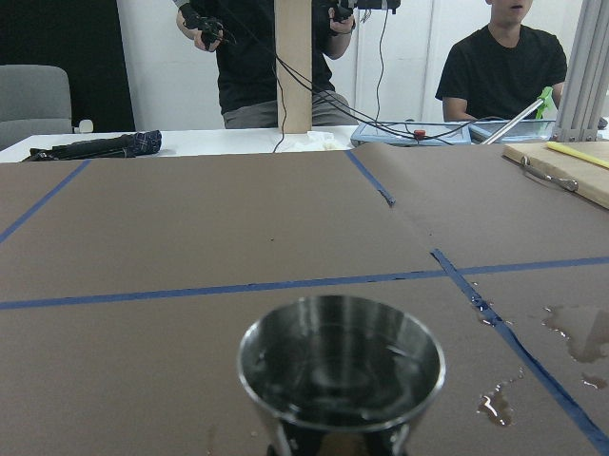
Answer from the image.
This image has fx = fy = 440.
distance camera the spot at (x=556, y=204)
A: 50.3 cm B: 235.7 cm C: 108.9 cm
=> A
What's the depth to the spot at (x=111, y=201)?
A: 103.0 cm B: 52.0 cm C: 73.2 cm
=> B
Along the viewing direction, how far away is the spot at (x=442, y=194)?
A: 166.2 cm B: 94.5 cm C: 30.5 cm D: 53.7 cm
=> D
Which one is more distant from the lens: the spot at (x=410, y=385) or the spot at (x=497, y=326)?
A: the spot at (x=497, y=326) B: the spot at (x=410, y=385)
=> A
